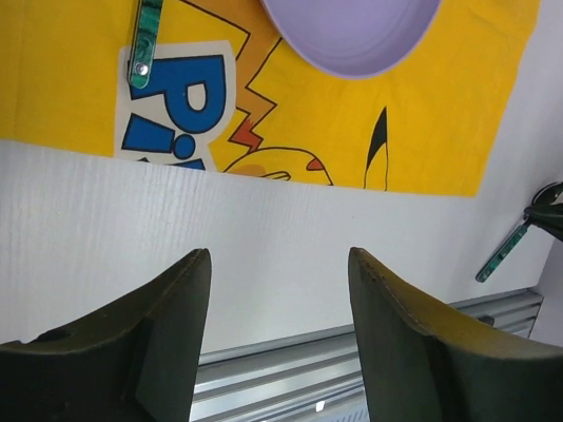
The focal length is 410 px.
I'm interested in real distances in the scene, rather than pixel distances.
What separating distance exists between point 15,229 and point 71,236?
3.1 centimetres

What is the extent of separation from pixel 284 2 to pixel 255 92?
6.4cm

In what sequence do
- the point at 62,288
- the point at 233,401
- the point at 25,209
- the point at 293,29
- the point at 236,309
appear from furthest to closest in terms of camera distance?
1. the point at 233,401
2. the point at 236,309
3. the point at 293,29
4. the point at 62,288
5. the point at 25,209

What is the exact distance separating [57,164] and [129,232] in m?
0.065

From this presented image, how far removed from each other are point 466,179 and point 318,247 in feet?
0.774

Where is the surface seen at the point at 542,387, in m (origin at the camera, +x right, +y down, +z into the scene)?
(0.028, 0.019, 0.044)

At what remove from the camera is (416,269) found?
1.671 ft

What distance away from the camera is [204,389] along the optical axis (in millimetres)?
365

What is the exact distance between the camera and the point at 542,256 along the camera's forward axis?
759 millimetres

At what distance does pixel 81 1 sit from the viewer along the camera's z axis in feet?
0.713

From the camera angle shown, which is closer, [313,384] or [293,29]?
[293,29]

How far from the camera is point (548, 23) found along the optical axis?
50.4cm

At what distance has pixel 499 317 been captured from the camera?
717 millimetres

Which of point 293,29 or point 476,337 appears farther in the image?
point 293,29

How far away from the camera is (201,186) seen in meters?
0.298

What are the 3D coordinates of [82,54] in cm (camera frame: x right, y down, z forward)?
(-11.1, -8.8, 22.6)

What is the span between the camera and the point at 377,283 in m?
0.106

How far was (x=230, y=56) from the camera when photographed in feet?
0.909

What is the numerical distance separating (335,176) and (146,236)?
0.575 ft

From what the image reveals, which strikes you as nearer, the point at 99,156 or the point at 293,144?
the point at 99,156

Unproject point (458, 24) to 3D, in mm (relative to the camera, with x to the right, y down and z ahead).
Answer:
(175, -185, 404)

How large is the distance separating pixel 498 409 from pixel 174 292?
7.1 cm

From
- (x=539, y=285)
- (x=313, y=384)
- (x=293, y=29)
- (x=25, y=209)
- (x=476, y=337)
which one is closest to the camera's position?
(x=476, y=337)
